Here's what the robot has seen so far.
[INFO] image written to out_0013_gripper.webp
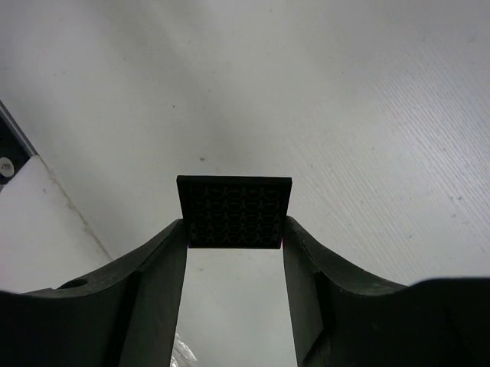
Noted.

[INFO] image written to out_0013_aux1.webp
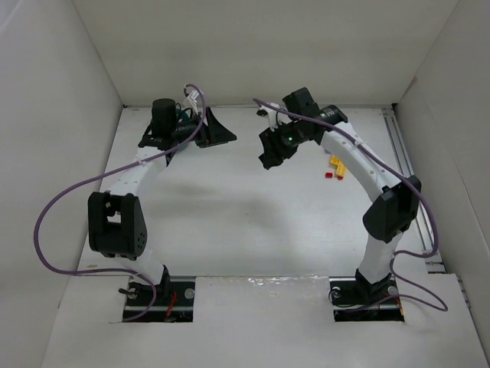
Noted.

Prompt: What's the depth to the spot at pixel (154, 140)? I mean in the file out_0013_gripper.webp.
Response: Around 37.0 centimetres

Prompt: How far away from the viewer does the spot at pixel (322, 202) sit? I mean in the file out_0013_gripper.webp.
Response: Around 32.9 centimetres

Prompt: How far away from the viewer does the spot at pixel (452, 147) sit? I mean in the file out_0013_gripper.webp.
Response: Around 28.4 centimetres

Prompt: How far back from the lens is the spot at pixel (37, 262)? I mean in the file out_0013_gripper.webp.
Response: Around 46.6 centimetres

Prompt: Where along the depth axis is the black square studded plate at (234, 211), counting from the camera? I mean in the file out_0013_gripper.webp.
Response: Around 13.8 centimetres

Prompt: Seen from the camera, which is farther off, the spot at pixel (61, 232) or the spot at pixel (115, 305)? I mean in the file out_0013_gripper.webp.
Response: The spot at pixel (61, 232)

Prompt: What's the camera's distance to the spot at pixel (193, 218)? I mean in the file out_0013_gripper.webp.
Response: Around 14.0 centimetres

